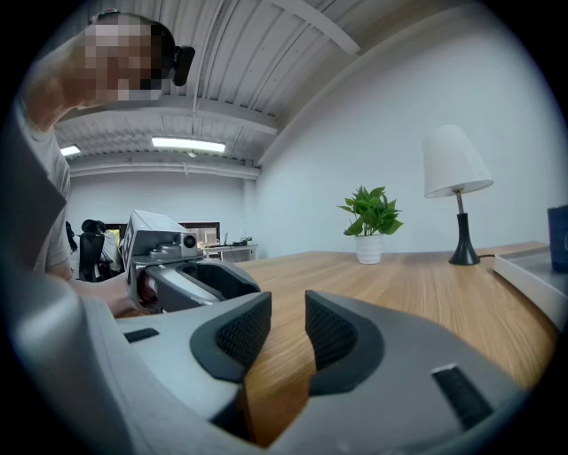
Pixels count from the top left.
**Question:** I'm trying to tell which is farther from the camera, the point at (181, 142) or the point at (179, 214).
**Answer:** The point at (179, 214).

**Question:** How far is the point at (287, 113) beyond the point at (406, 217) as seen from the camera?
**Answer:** Approx. 3.3 ft.

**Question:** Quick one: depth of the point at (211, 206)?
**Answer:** Approx. 9.3 ft.

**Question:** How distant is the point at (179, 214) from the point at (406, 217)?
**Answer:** Approx. 11.8 ft.

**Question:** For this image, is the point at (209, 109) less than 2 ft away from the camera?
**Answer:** No.

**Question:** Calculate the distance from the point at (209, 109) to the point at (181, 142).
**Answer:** Approx. 2.1 ft.

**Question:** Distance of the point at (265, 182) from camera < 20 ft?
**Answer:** Yes.

